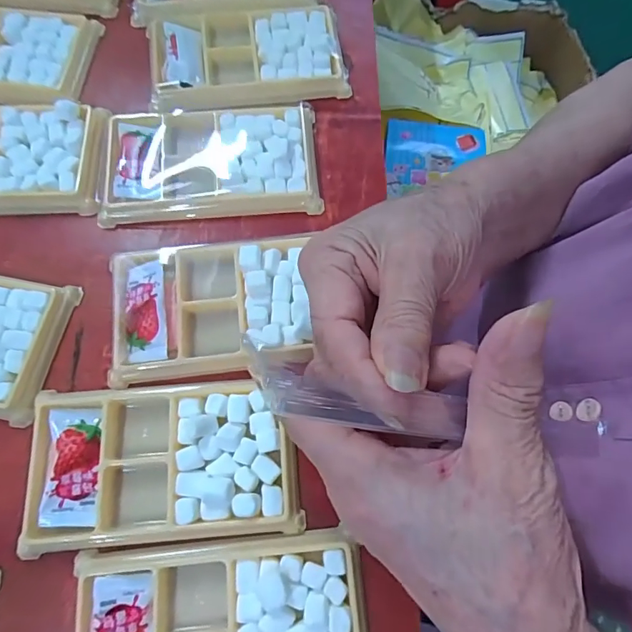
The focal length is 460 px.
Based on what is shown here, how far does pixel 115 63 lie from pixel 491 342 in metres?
0.340

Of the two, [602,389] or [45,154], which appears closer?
[602,389]

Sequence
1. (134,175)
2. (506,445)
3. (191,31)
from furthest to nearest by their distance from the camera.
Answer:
(191,31), (134,175), (506,445)

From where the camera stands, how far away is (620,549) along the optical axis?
18.9cm

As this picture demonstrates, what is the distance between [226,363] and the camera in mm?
250

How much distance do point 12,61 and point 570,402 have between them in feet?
1.345

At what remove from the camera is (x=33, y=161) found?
287 millimetres

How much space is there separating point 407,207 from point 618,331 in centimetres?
11.9

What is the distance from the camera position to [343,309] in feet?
0.543

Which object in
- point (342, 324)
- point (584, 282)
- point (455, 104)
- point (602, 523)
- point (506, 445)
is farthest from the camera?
point (455, 104)

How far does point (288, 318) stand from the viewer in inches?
10.18

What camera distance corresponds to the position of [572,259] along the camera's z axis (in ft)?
0.770

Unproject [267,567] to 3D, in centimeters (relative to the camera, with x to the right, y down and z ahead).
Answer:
(-2.3, 11.8, 21.5)

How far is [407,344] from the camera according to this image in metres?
0.155

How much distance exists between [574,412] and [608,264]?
3.10 inches

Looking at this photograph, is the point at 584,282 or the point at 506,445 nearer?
the point at 506,445

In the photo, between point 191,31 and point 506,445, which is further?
point 191,31

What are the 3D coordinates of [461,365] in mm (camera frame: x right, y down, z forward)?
(52, 18, 164)

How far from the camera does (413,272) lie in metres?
0.165

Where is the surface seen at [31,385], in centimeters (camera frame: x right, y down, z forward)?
(-15.3, 3.8, 24.7)

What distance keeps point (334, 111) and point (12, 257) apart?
22.7cm

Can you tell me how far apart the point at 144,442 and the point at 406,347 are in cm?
16.1

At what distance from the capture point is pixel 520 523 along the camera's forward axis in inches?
5.24
